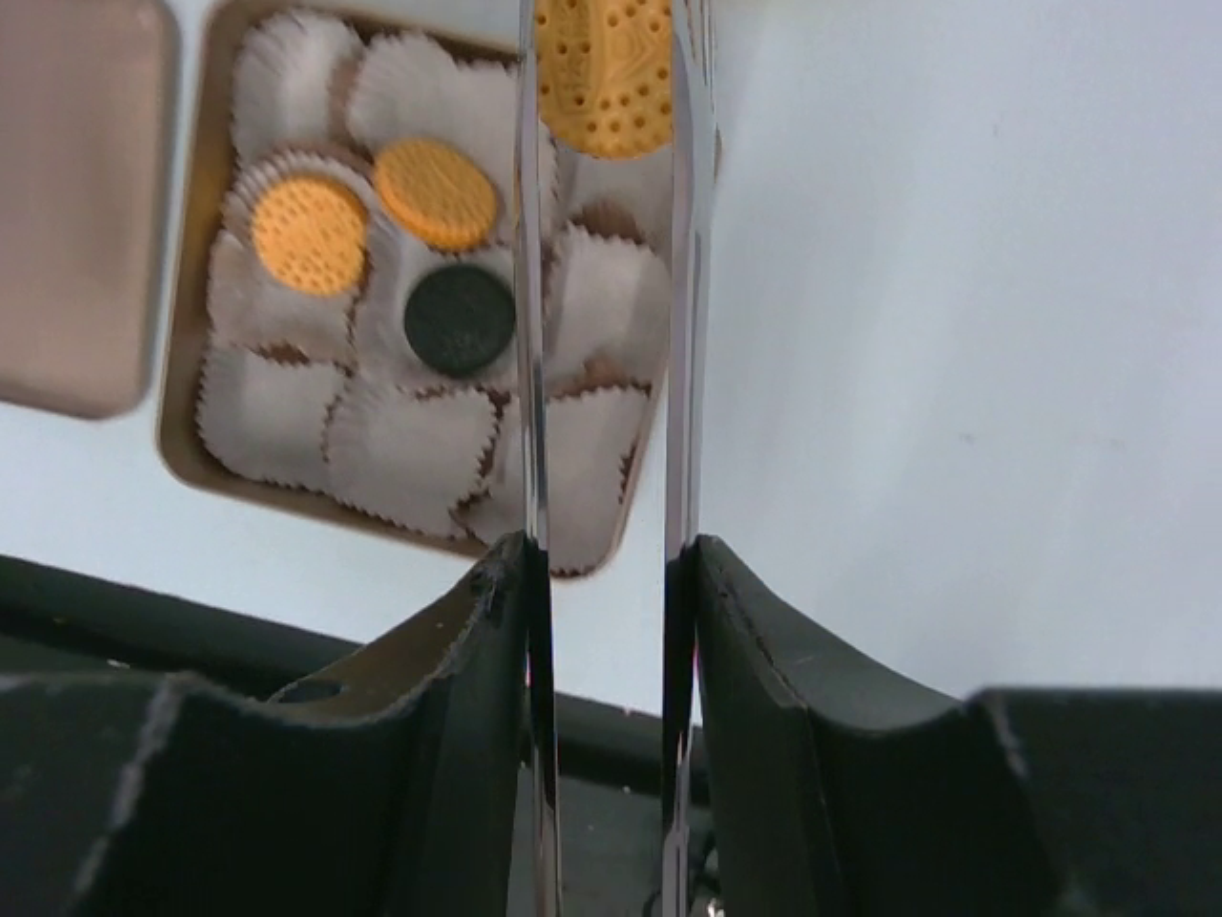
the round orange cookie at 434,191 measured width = 5.0 centimeters
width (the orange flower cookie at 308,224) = 4.5 centimeters
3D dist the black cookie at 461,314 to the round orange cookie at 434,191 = 4.9 centimeters
